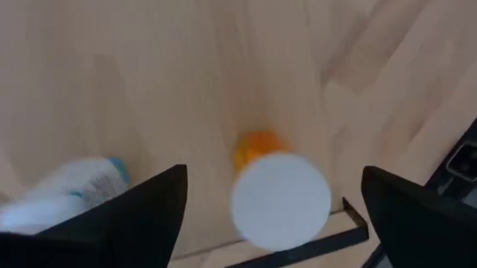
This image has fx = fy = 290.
The gap between the jaw tips and the white cap located at (278, 198) is about 0.021m.
The fingertips will meet the white bottle located at (57, 190) after a gripper-frame move of 0.100m to the left, 0.014m down and 0.016m forward.
